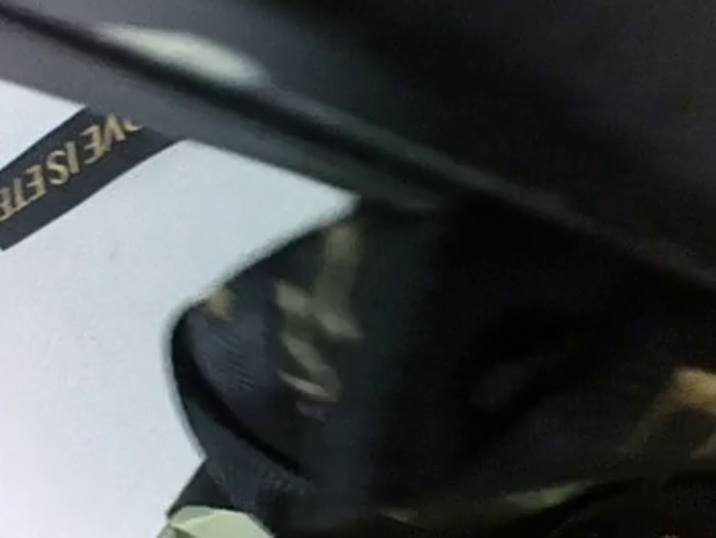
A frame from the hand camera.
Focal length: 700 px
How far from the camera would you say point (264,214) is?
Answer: about 0.155 metres
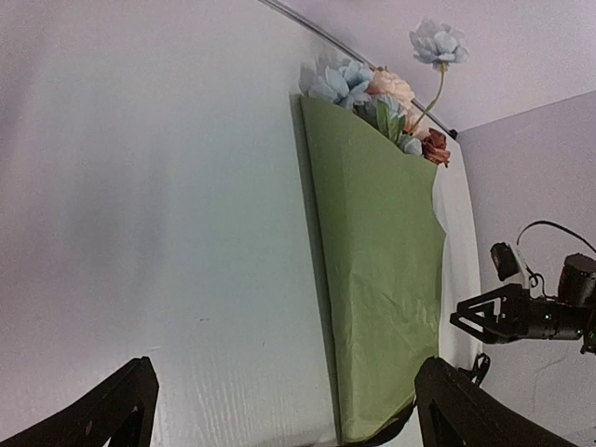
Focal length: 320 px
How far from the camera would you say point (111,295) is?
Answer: about 0.171 metres
